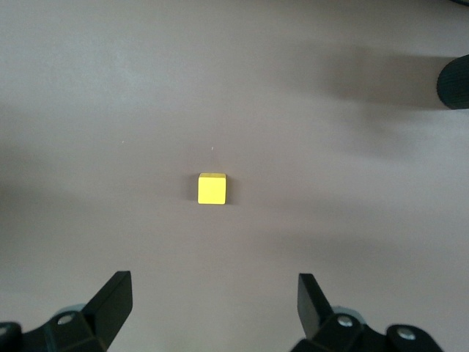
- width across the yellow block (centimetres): 5
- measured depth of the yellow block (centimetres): 52
